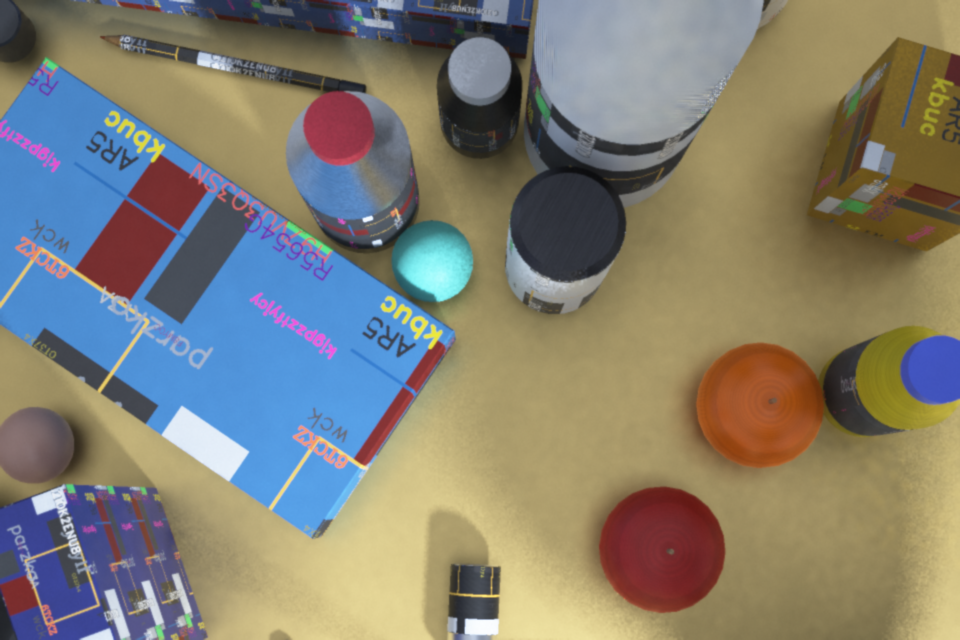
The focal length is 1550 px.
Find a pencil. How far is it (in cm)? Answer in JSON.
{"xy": [234, 64], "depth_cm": 83.8}
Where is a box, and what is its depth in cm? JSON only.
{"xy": [200, 303], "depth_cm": 78.3}
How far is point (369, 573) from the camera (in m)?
0.81
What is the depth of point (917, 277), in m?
0.83
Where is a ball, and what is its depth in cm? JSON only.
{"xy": [35, 445], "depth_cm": 78.3}
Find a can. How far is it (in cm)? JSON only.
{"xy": [563, 238], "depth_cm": 69.9}
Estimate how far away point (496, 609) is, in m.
0.79
